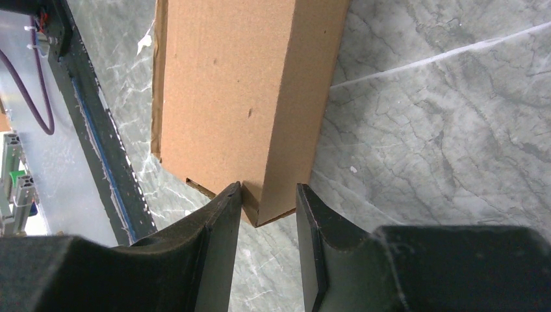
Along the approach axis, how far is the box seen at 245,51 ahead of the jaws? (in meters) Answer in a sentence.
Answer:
Along the gripper's pointing direction, the box seen at 245,51 lies ahead of the fingertips by 0.040 m.
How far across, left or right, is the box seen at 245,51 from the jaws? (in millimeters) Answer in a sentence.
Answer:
The left/right displacement of the box seen at 245,51 relative to the tool tip is 11 mm left.
